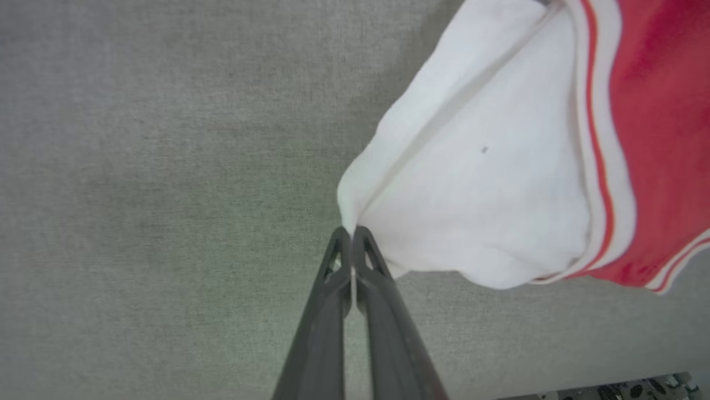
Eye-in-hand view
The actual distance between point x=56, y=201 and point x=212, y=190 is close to 0.09m.
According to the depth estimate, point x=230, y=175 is 0.14m from the camera.
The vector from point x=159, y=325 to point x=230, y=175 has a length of 0.09m.
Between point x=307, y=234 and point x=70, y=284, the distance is 0.14m.
